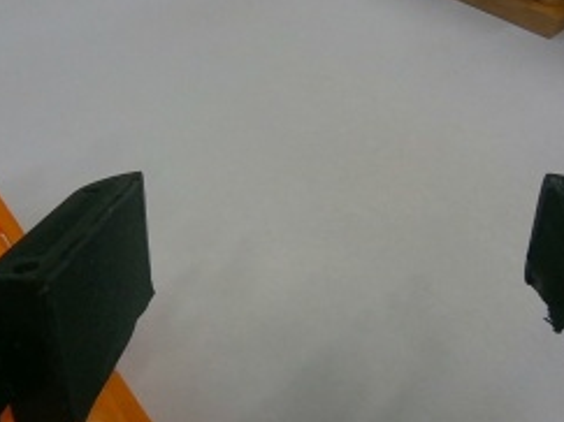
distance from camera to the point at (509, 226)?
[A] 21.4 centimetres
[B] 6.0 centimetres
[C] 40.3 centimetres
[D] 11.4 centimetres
A
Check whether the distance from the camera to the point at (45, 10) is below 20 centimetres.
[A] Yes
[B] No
B
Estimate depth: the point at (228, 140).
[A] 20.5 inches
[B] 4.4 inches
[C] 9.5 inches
C
